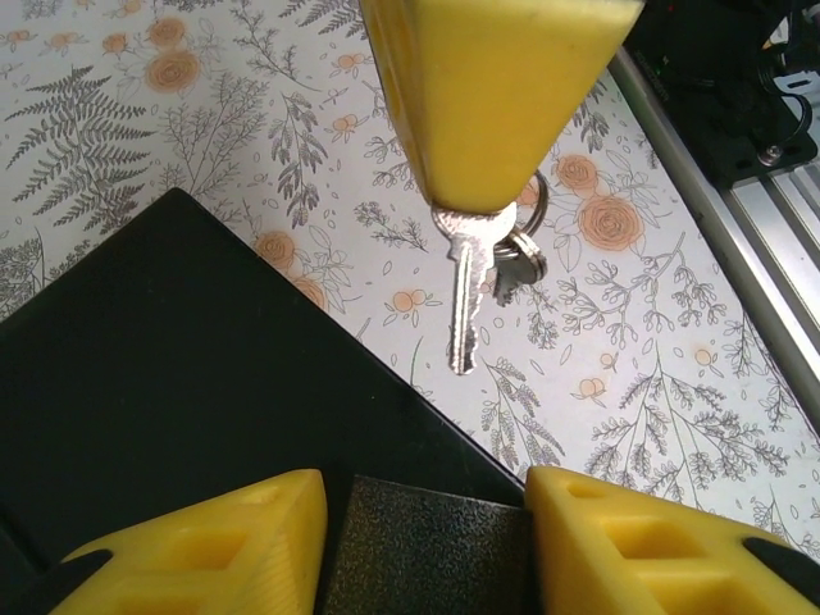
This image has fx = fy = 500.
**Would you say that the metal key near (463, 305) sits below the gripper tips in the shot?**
No.

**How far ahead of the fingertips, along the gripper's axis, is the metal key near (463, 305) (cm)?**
1.2 cm more.

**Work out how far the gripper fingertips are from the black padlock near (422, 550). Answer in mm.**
Around 13 mm, I'd say.

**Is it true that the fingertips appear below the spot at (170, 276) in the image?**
Yes.

